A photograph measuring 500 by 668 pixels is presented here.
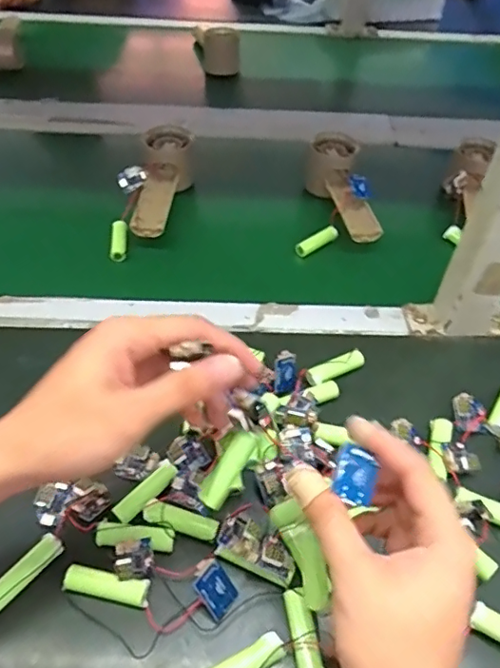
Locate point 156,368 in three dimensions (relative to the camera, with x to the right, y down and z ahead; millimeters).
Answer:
(-49, 18, 280)

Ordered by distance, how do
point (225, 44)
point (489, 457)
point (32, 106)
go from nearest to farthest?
1. point (489, 457)
2. point (32, 106)
3. point (225, 44)

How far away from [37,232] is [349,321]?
2.639 ft

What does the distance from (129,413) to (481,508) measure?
241 millimetres

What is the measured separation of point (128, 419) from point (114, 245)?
324mm

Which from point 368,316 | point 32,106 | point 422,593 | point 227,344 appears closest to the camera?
point 422,593

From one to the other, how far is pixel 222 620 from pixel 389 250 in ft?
1.80

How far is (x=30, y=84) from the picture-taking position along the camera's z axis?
32.71 inches

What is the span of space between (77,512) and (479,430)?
300 mm

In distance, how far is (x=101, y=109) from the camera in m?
0.74

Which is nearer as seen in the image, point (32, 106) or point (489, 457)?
point (489, 457)

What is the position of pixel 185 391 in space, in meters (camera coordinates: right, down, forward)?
(-0.032, 0.028, 0.262)

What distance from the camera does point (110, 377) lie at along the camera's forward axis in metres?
0.25

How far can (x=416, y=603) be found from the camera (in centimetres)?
23.4

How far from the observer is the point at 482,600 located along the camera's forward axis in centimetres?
32.6

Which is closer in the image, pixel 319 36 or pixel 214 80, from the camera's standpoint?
pixel 214 80

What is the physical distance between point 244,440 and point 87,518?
5.02 inches

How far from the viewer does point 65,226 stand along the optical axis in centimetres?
108.5

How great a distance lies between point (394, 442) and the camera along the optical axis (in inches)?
10.68

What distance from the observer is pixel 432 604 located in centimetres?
23.2

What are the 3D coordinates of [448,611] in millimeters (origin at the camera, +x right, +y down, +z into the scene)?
(86, 120, 230)

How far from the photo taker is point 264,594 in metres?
0.33

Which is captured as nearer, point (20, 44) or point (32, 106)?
point (32, 106)
